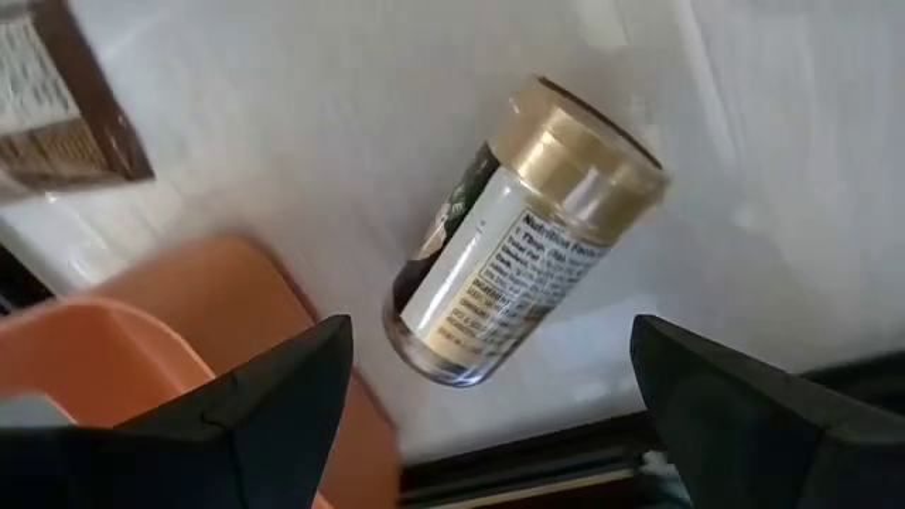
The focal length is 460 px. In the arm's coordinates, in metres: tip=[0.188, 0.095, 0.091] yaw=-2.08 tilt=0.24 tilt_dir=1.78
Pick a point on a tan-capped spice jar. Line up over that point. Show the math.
Tan-capped spice jar: at (523, 225)
Spot straight below the gripper: (511, 254)
Error right in the image ≈ 0.004 m
Error up in the image ≈ 0.010 m
Image right, in the arm's axes = (cos(yaw), sin(yaw)) = (cos(-2.08), sin(-2.08)) = (-0.487, -0.873)
Image up, in the arm's axes = (-sin(yaw), cos(yaw)) = (0.873, -0.487)
Move = error right * image right + error up * image up = 0.004 * (-0.487, -0.873) + 0.010 * (0.873, -0.487) = (0.007, -0.008) m
New position = tip + move = (0.188, 0.095) + (0.007, -0.008) = (0.195, 0.087) m
Length of the move = sqrt(0.007^2 + (-0.008)^2) = 0.011 m
Lined up before the move (within 0.02 m)? 0.011 < 0.02, so yes
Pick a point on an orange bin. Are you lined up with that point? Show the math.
Orange bin: at (142, 352)
Spot straight below the gripper: (511, 254)
Error right in the image ≈ -0.215 m
Error up in the image ≈ -0.109 m
Image right, in the arm's axes = (cos(yaw), sin(yaw)) = (cos(-2.08), sin(-2.08)) = (-0.487, -0.873)
Image up, in the arm's axes = (-sin(yaw), cos(yaw)) = (0.873, -0.487)
Move = error right * image right + error up * image up = -0.215 * (-0.487, -0.873) + (-0.109) * (0.873, -0.487) = (0.010, 0.241) m
New position = tip + move = (0.188, 0.095) + (0.010, 0.241) = (0.198, 0.336) m
Length of the move = sqrt(0.010^2 + 0.241^2) = 0.241 m
Lined up (within 0.02 m)? 0.241 >= 0.02, so no
